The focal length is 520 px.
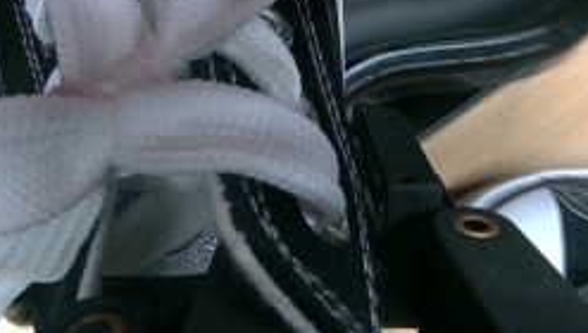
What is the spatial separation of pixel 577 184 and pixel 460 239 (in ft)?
0.665

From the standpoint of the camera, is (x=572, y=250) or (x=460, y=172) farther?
(x=460, y=172)

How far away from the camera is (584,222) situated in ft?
0.739

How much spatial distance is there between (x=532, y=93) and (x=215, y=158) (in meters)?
0.271

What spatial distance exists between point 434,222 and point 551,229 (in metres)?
0.178

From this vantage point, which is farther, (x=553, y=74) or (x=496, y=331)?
(x=553, y=74)

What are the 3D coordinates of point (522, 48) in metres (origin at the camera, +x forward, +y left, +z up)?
(0.196, -0.088, 0.045)

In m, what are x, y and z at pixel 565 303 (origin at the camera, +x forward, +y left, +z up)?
(0.061, -0.032, -0.016)

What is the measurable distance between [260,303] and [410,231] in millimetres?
30

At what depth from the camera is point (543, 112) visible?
29.1 cm

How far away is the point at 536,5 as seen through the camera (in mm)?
203

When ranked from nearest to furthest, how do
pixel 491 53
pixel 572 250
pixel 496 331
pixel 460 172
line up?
pixel 496 331
pixel 491 53
pixel 572 250
pixel 460 172

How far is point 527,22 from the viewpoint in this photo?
0.200 m

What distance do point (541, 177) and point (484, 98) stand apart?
0.212ft

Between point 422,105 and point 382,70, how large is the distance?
96 mm

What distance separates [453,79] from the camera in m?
0.200

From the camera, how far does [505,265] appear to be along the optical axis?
0.068 metres

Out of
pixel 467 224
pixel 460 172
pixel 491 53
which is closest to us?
pixel 467 224

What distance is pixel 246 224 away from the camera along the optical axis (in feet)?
0.229

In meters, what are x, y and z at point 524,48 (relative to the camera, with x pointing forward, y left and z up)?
(0.196, -0.089, 0.045)

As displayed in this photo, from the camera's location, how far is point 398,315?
8.4 cm

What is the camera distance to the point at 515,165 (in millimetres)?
285

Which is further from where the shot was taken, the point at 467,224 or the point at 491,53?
the point at 491,53
